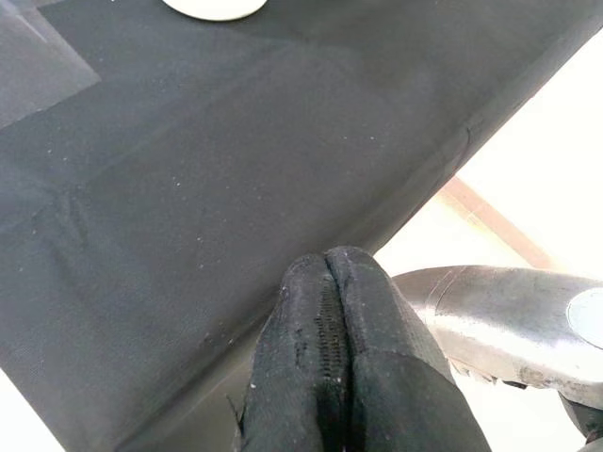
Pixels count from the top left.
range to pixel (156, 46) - 20.0 cm
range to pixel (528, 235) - 103.9 cm
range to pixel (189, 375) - 15.3 cm
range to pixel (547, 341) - 27.9 cm
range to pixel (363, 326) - 6.4 cm
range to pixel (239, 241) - 17.3 cm
